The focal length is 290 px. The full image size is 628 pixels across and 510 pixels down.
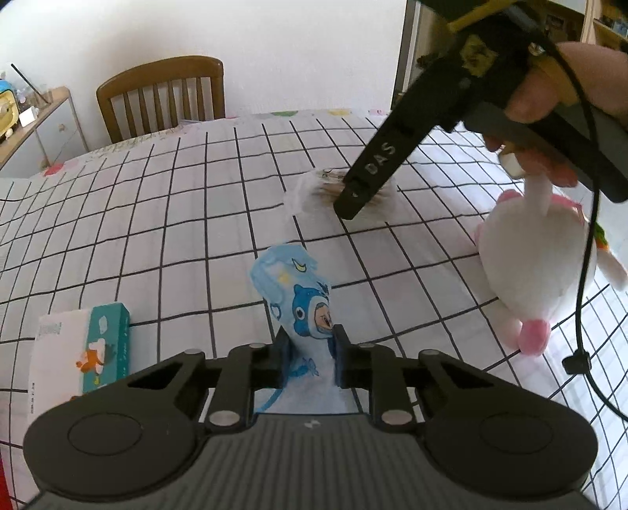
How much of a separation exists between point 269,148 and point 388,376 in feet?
0.990

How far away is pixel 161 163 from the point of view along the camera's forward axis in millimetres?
303

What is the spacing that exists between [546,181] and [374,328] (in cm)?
15.1

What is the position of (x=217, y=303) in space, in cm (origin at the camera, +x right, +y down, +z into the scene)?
(-6.4, 2.8, 19.3)

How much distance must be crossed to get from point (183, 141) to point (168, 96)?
0.656 metres

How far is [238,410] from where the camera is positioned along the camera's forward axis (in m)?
0.062

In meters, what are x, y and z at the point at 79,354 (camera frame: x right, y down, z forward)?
(-0.145, 0.058, 0.135)

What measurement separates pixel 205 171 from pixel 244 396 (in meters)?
0.277

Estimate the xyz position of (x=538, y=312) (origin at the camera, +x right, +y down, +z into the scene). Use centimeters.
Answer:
(15.8, 3.5, 15.7)

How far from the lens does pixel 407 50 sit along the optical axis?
2210 millimetres

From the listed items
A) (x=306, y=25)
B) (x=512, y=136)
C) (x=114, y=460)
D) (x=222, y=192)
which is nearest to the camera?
(x=114, y=460)

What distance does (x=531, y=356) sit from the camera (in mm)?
167

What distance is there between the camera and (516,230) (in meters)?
0.162

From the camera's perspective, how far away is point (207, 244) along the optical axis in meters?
0.226

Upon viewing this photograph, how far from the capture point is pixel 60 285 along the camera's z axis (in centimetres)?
19.0

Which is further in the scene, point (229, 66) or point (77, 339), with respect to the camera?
point (229, 66)

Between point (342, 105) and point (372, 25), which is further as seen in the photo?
point (342, 105)

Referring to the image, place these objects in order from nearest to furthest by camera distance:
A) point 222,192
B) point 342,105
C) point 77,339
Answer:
point 77,339 < point 222,192 < point 342,105

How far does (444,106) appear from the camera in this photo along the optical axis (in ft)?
0.336

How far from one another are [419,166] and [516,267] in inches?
7.61

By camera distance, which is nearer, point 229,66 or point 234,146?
point 234,146

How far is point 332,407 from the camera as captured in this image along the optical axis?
14.3cm

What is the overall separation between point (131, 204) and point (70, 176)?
16.7cm
